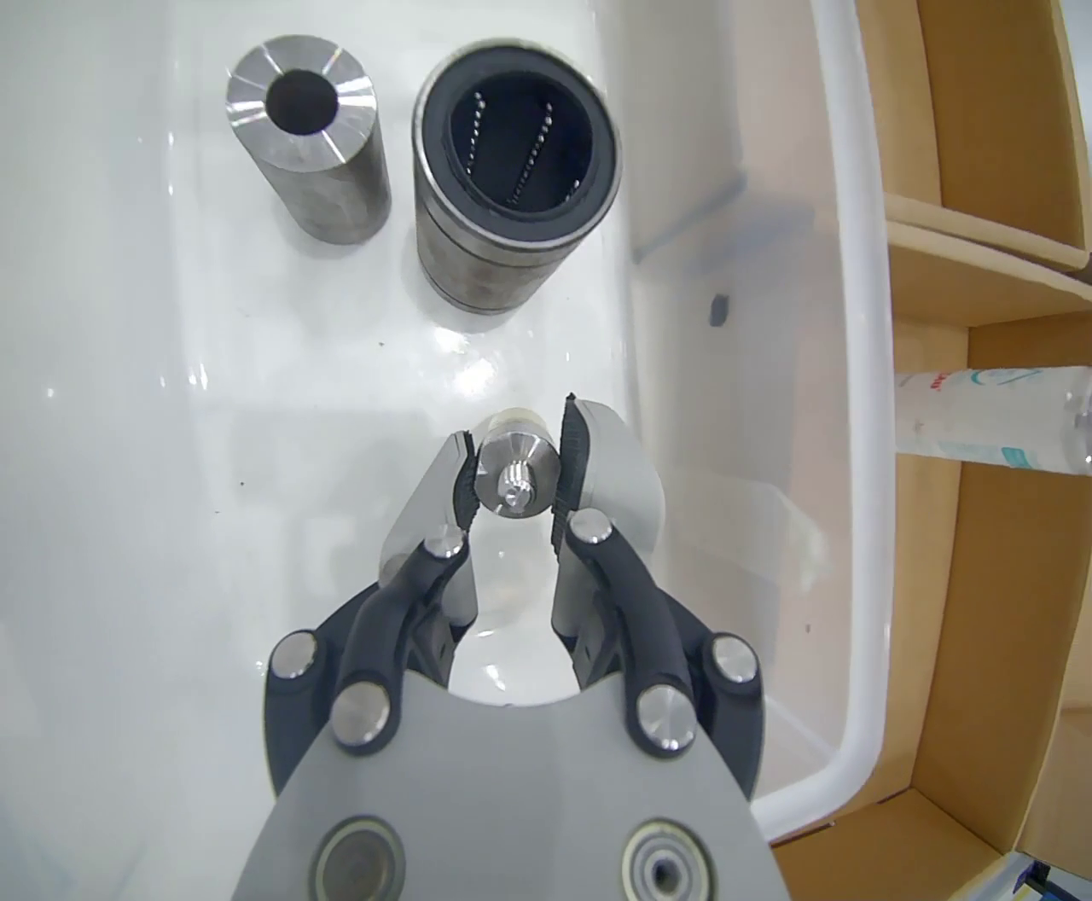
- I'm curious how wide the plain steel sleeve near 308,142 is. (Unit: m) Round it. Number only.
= 0.04
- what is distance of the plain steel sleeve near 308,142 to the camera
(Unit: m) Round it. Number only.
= 0.10
